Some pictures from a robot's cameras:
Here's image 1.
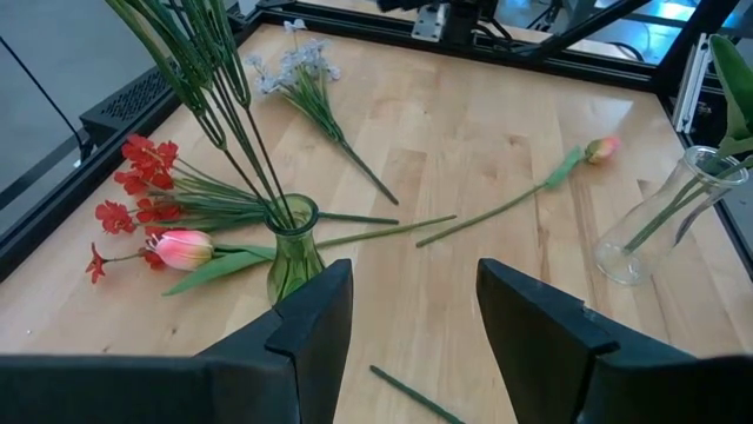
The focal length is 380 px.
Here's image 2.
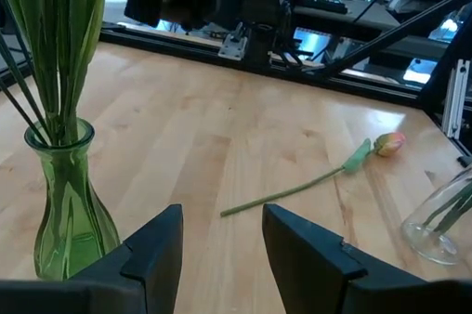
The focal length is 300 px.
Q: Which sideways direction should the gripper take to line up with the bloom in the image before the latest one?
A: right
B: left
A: B: left
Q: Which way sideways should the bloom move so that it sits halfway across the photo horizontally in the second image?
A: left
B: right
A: A: left
